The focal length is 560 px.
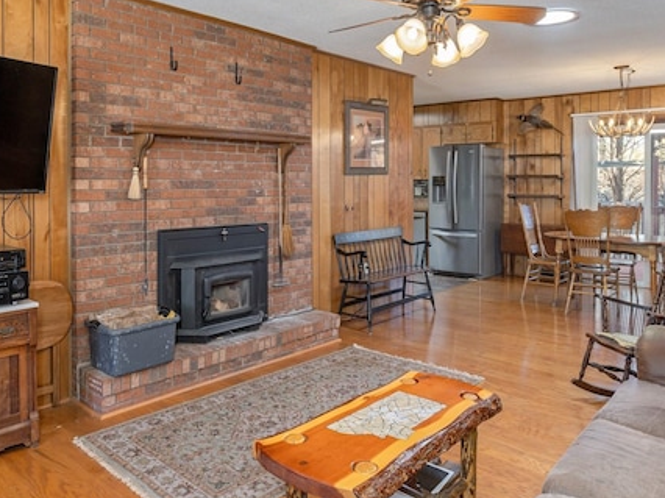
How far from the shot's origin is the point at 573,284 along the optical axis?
18.4 feet

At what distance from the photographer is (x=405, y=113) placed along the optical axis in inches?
237

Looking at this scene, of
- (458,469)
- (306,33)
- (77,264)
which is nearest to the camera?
(458,469)

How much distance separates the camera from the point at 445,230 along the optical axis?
766 cm

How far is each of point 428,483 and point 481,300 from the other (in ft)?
13.9

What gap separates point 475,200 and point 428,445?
5.86 m

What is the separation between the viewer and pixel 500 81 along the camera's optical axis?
20.1 ft

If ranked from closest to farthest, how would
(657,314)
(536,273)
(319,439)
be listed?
(319,439) → (657,314) → (536,273)

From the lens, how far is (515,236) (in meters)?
7.44

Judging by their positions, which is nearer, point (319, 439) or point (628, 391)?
point (319, 439)

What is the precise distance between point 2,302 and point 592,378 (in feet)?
11.3

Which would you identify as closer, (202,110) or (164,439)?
(164,439)

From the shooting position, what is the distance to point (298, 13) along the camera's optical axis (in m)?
3.89

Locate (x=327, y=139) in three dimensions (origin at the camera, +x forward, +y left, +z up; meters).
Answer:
(5.16, 0.04, 1.01)

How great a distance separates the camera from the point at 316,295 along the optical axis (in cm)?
516

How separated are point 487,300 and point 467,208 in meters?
1.69

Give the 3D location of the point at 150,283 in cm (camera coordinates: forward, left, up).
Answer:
(391, 120, -23)

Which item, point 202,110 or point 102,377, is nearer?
point 102,377

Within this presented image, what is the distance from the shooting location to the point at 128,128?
3.60m

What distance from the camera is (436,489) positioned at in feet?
6.82

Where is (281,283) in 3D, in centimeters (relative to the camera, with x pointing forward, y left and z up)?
(475, 41, -28)

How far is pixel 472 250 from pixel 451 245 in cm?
32

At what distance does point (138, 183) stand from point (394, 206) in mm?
2934
